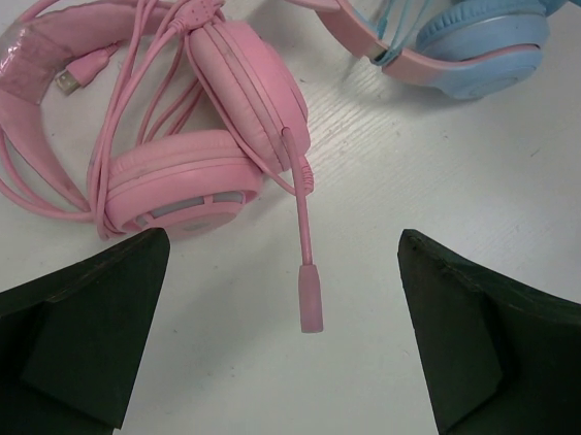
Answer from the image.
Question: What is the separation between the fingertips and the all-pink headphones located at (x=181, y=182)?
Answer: about 9.4 centimeters

